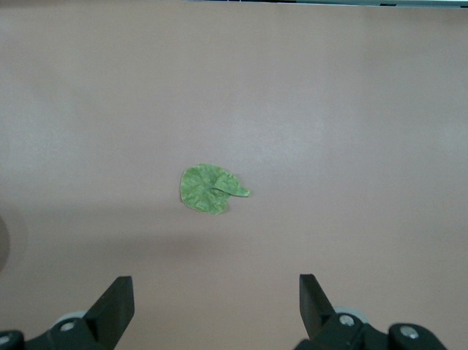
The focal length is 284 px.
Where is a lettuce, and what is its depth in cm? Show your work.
Location: (208, 189)
Endpoints: (181, 182), (246, 197)
Apparent size = √((246 - 181)² + (197 - 182)²) = 67 px
Physical size ≈ 14.2 cm
Distance from the camera = focal length · physical size / apparent size = 284 · 14.2 / 67 = 60.2 cm
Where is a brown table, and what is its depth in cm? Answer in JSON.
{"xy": [351, 109], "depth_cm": 61.5}
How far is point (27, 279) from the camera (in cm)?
59.9
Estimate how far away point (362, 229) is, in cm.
62.3
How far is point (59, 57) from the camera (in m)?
0.589
